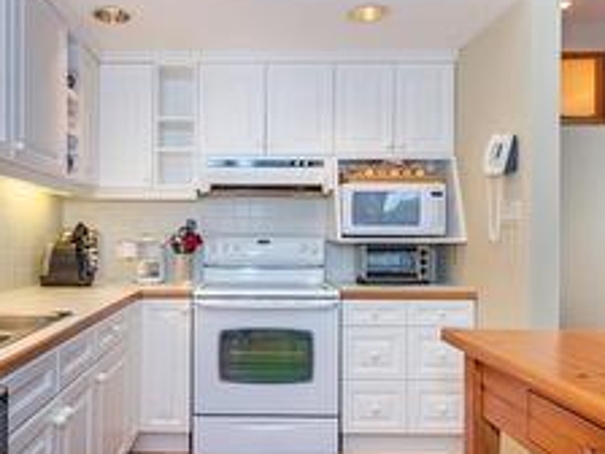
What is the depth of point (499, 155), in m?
2.564
